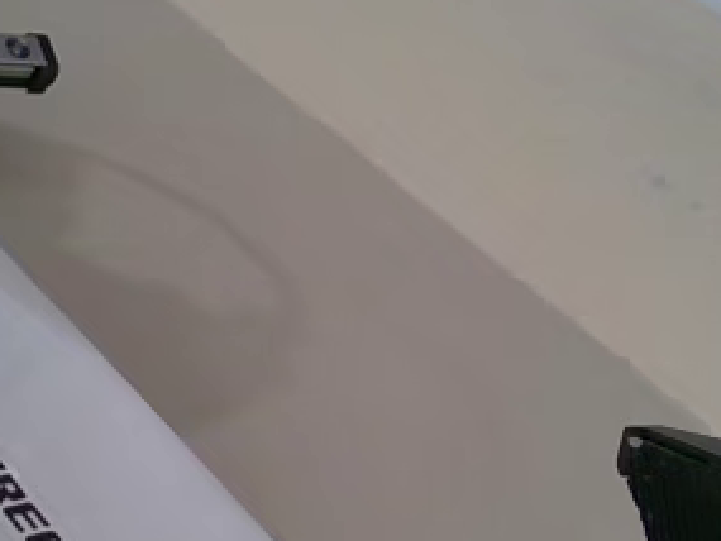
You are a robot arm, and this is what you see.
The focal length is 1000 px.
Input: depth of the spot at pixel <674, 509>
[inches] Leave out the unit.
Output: 3.7
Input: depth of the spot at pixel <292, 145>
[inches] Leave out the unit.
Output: 15.1
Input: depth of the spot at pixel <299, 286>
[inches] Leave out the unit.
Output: 12.3
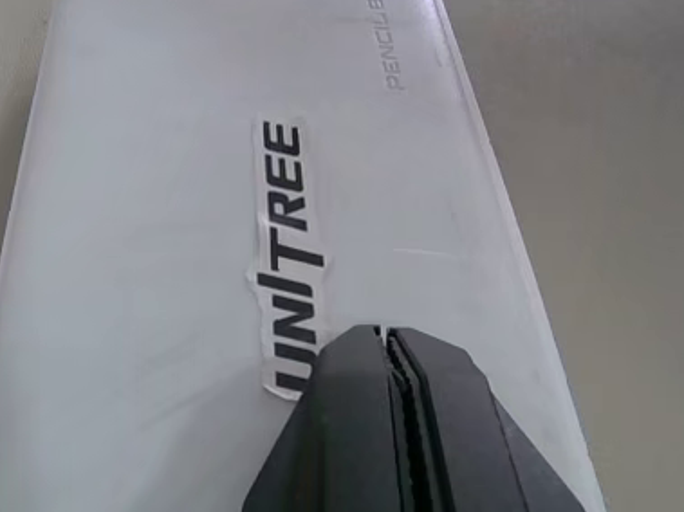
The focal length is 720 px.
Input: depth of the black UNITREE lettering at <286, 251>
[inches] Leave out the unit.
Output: 4.8
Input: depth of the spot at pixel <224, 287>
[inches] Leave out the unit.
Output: 4.5
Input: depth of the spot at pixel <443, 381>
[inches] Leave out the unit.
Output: 3.2
